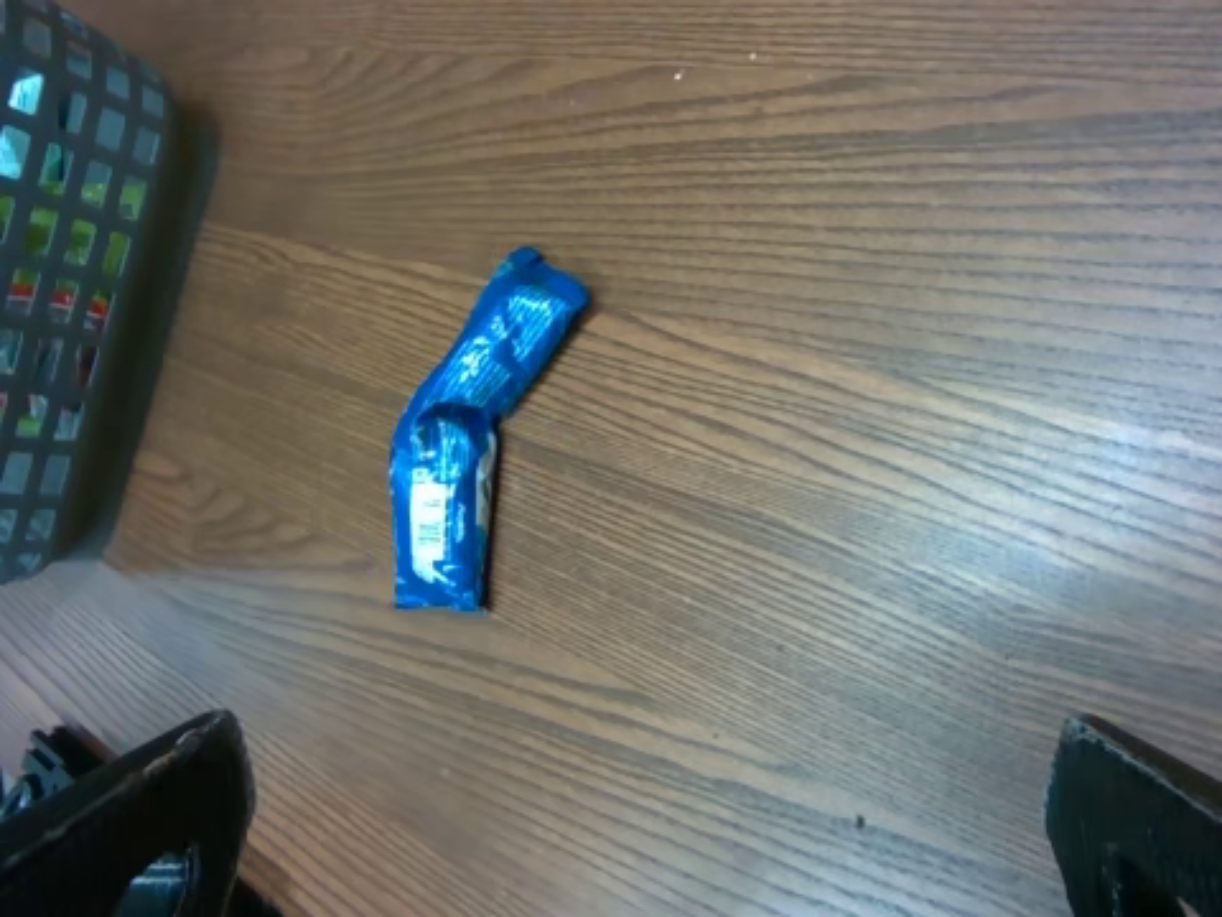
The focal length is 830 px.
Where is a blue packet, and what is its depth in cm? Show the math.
Location: (530, 304)
Edge pixels: (407, 608), (531, 249)
Apparent size = √((531 − 407)² + (608 − 249)²) = 380 px
Physical size ≈ 19.3 cm
Distance from the camera = focal length × physical size ÷ apparent size = 830 × 19.3 ÷ 380 = 42.2 cm
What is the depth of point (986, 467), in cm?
31.1
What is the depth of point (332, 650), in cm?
46.3
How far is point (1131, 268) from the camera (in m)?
0.296
